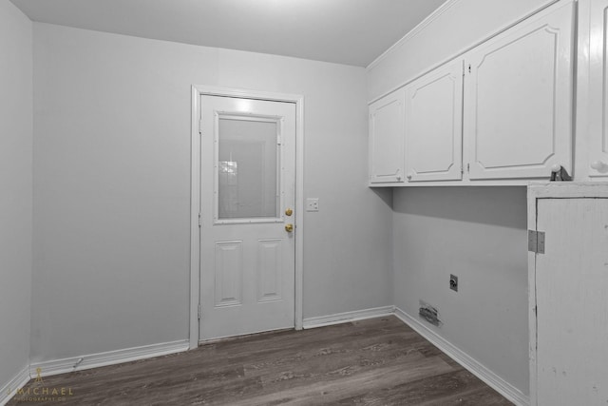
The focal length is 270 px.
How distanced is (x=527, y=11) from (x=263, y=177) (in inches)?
76.5

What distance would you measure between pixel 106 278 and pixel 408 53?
2885mm

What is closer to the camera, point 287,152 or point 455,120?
point 455,120

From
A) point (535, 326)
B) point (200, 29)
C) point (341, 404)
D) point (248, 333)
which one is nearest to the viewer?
point (535, 326)

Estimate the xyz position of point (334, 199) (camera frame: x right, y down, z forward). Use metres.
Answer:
(0.29, -0.04, 2.59)

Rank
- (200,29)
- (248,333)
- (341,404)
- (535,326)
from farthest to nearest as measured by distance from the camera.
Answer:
1. (248,333)
2. (200,29)
3. (341,404)
4. (535,326)

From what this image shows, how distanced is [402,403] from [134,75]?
9.49 ft

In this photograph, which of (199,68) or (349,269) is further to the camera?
(349,269)

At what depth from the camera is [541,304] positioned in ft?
3.47

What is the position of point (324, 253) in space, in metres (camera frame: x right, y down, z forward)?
(0.19, 0.48, 2.57)

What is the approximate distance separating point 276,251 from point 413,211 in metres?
1.29

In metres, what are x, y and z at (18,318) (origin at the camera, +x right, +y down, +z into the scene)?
(-1.89, 0.76, 1.79)

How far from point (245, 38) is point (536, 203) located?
217 cm

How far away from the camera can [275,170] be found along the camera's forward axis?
246 cm

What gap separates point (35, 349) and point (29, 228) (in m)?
0.85

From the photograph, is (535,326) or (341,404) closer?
(535,326)

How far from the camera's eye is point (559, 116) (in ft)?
3.79

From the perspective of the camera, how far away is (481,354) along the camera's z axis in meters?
1.83

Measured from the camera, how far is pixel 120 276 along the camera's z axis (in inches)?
81.5

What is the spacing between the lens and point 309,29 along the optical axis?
2.02 m

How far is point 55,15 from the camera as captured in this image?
6.01ft

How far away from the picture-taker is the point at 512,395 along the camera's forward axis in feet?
5.30

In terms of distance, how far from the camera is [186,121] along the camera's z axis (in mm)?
2199
